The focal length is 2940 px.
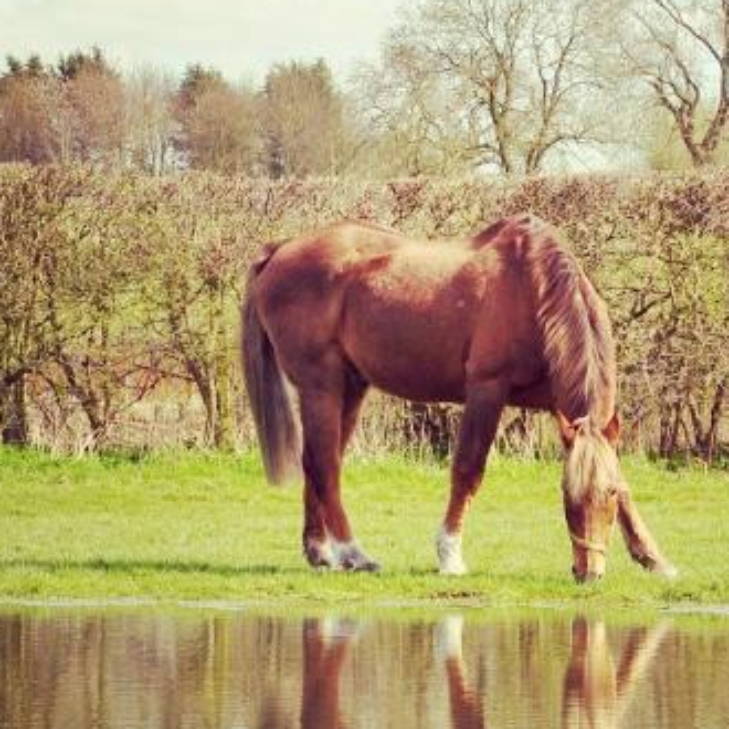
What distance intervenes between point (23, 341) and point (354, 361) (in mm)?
9586

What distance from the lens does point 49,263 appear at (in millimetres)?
28849

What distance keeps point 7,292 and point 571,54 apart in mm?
48466

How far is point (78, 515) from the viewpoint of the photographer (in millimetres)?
23247

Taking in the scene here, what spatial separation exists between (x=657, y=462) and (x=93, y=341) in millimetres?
5639

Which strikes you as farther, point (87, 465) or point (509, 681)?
point (87, 465)

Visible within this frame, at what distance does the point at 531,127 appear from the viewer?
239ft

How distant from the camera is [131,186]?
96.0ft

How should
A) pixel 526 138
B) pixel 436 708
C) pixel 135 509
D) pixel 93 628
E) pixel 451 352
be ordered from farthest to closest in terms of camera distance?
pixel 526 138 > pixel 135 509 > pixel 451 352 > pixel 93 628 > pixel 436 708

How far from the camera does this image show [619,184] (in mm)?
28743

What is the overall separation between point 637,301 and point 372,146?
44.9m

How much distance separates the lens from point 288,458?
784 inches

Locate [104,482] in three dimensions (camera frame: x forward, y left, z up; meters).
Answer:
(25.77, 2.27, -1.03)

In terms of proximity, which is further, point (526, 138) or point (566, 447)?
point (526, 138)

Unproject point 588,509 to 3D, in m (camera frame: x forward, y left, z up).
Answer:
(17.38, -1.33, -0.86)

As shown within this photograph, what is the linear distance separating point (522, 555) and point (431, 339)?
1.65 m

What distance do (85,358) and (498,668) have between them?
15.0 m

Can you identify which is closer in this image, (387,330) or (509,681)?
(509,681)

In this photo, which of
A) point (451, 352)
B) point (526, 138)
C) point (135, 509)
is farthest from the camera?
point (526, 138)

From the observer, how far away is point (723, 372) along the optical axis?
27945 millimetres

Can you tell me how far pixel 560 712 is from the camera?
41.2 feet

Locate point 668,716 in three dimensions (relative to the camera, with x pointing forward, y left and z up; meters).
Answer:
(12.44, -1.29, -1.50)

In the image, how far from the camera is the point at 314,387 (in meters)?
19.7
